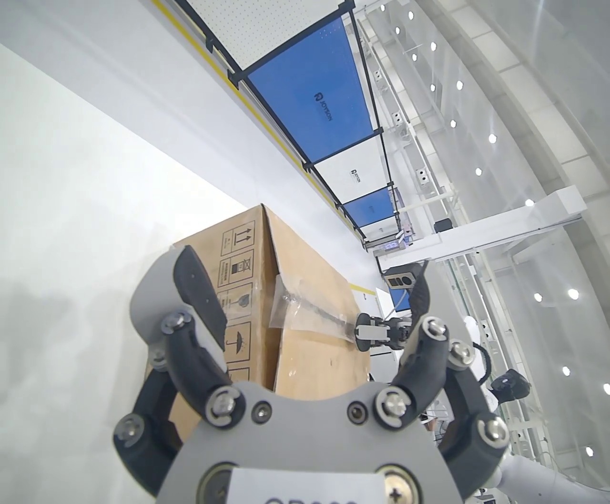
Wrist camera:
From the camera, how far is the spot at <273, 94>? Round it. around 7 feet
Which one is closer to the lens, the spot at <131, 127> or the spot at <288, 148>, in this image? the spot at <131, 127>
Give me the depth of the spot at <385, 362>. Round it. around 10 feet
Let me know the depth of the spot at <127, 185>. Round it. around 1 foot
